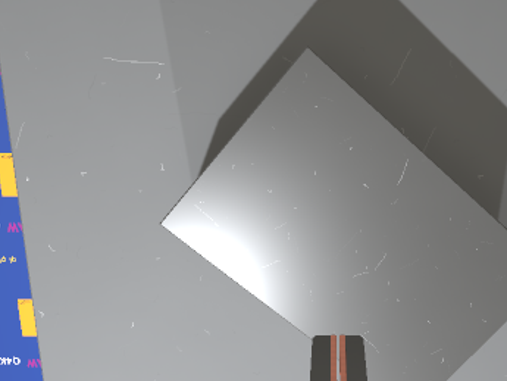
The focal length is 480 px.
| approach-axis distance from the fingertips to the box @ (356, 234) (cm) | 12 |
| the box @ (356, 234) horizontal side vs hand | right |
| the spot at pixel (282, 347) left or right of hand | left |
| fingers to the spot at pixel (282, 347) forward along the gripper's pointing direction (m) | 0.16 |
